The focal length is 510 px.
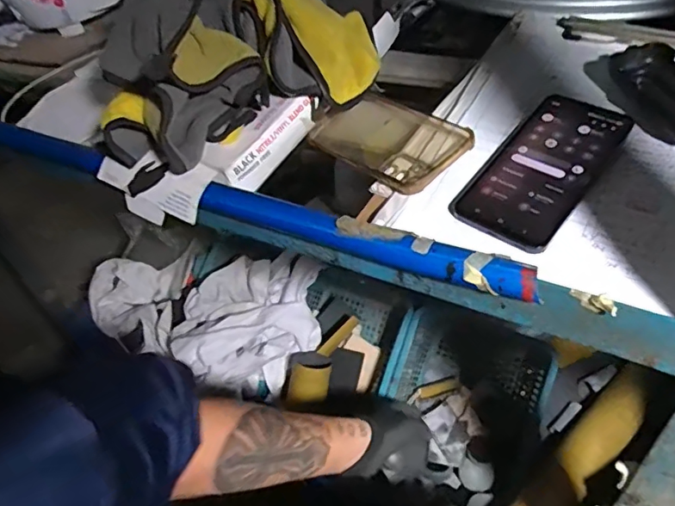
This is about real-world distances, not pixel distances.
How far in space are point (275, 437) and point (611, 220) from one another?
1.167 feet

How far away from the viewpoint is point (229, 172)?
44.2 centimetres

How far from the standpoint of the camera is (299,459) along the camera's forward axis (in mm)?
526

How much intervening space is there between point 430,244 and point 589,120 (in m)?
0.199

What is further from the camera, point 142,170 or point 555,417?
point 555,417

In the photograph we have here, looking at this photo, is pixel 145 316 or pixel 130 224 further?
pixel 130 224

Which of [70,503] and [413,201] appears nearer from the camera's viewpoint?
[70,503]

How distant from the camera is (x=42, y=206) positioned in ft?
5.032

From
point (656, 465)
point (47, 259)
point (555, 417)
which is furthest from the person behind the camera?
point (47, 259)

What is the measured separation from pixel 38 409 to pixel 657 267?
0.372 m

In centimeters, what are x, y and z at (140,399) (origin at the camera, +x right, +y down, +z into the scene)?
(-14.1, 10.5, 36.9)

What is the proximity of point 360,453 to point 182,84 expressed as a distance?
1.405 ft

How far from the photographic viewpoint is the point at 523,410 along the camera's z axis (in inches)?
31.41

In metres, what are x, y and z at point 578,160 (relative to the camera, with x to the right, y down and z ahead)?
(0.193, -0.074, 0.407)

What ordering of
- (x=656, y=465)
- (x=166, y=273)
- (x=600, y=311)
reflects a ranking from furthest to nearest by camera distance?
(x=166, y=273) > (x=656, y=465) > (x=600, y=311)

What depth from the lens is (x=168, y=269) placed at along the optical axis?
108.8 centimetres

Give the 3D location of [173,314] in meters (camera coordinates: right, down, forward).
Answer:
(-0.307, 0.116, 0.962)

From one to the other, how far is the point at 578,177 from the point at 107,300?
36.38 inches

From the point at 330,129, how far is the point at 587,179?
26.2cm

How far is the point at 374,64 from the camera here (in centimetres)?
49.6

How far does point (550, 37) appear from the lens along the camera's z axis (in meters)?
0.516

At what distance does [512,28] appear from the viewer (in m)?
0.529

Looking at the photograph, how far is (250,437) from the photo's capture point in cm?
48.8
